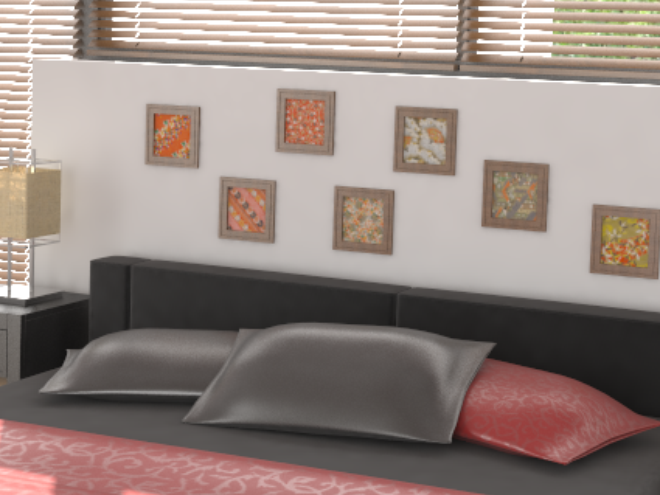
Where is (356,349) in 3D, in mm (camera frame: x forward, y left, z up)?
(3539, -69, -259)

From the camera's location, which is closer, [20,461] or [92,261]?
[20,461]

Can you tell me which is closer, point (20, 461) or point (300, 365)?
point (20, 461)

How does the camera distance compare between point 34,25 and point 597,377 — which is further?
point 34,25

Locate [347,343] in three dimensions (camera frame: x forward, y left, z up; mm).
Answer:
(3565, -46, -245)

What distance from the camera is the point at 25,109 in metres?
5.13

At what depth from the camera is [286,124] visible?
4.35m

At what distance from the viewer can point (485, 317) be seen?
3.93 m

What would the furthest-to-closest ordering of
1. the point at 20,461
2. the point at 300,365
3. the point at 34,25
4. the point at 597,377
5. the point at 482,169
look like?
the point at 34,25
the point at 482,169
the point at 597,377
the point at 300,365
the point at 20,461

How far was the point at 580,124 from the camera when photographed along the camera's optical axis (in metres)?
3.93

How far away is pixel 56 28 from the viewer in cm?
506

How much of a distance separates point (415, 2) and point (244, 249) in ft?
3.17

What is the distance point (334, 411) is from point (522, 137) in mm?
1081

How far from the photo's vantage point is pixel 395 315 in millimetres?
4069

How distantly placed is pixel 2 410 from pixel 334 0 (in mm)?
1728

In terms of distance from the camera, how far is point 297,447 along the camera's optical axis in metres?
3.38

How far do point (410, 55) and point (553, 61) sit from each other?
485 millimetres

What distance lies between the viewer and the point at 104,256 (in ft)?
15.5

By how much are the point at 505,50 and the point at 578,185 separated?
58 centimetres

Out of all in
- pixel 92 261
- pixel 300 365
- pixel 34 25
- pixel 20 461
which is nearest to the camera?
pixel 20 461

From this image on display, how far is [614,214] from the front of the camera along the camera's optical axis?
390 cm

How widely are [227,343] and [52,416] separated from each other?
0.52 m

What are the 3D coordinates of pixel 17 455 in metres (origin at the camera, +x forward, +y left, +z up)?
(3.19, 0.69, -0.46)
